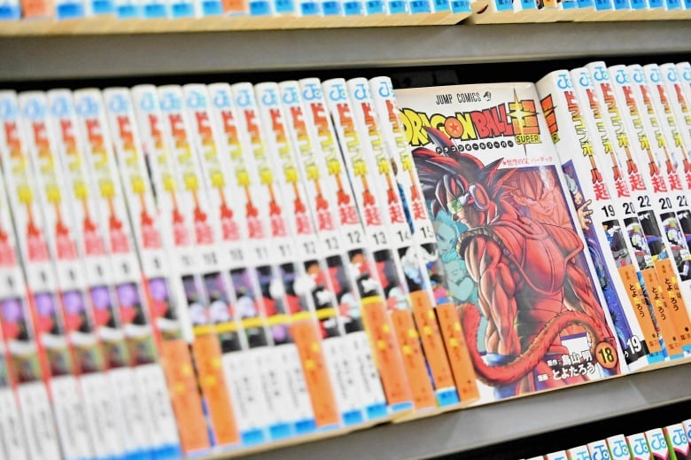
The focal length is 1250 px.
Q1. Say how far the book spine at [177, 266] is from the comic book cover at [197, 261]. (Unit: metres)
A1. 0.010 metres

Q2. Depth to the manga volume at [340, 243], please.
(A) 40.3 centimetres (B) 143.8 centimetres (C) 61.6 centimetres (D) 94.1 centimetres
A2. C

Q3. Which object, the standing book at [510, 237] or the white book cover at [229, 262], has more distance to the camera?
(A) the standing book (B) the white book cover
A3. A

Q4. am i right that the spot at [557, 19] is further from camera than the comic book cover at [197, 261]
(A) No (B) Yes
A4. B

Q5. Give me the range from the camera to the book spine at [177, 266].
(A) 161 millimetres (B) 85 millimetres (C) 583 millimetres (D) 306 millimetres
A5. C

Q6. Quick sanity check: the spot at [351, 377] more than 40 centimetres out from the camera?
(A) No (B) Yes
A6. B

